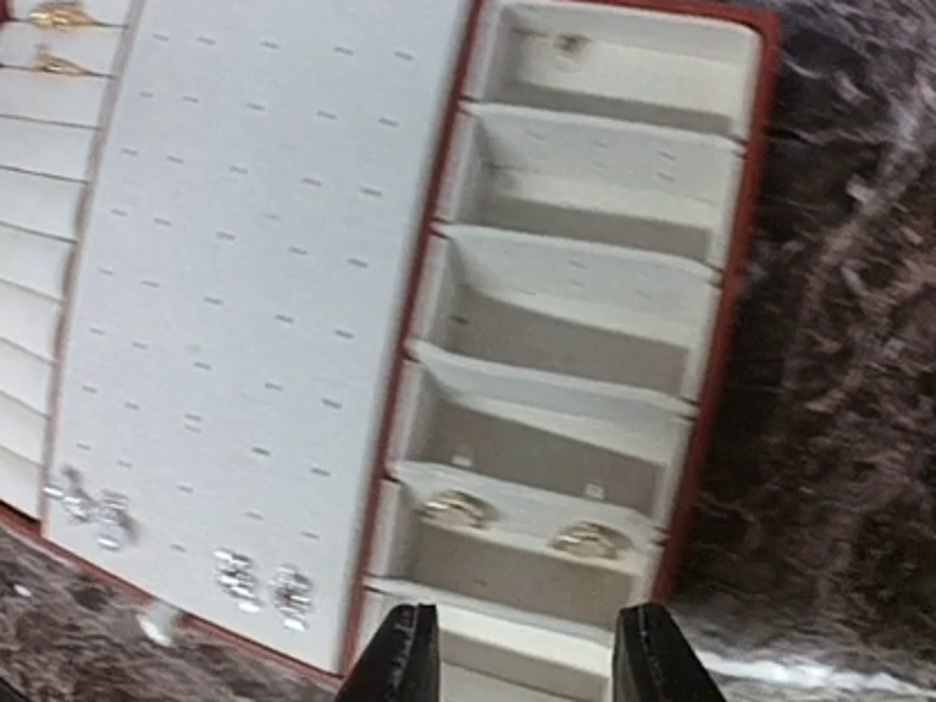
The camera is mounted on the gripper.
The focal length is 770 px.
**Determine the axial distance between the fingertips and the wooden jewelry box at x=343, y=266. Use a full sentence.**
Looking down the gripper's axis, the fingertips are behind the wooden jewelry box at x=343, y=266 by 7.4 cm.

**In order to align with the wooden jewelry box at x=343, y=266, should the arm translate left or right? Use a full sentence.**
Aligning the TCP with the wooden jewelry box at x=343, y=266 requires a shift to the left.

